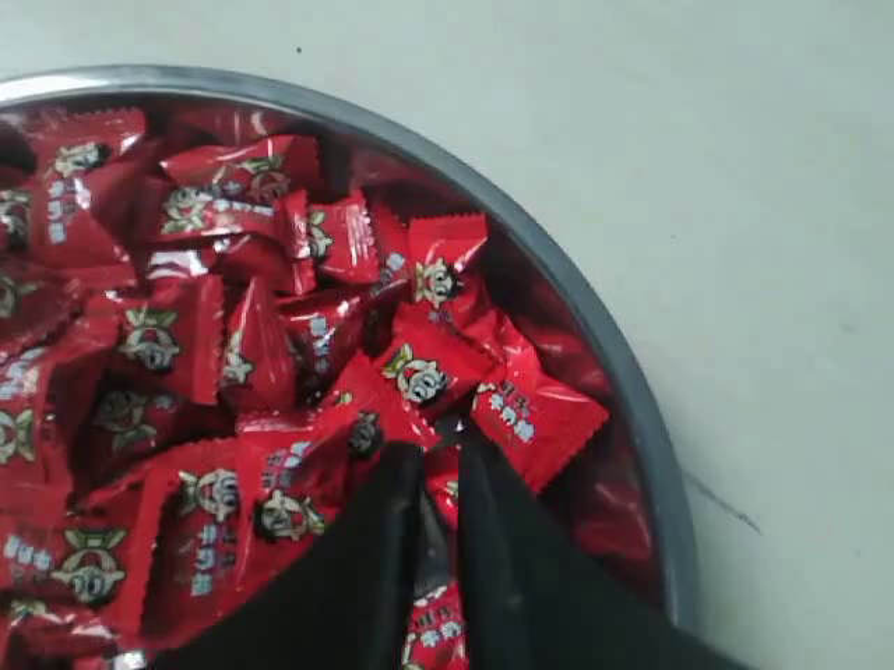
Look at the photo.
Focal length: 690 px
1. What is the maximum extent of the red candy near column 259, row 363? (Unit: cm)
It's about 3.0cm long.
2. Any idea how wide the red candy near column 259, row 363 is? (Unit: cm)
About 1.4cm across.
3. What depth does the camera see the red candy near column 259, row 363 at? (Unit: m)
It's about 0.155m away.
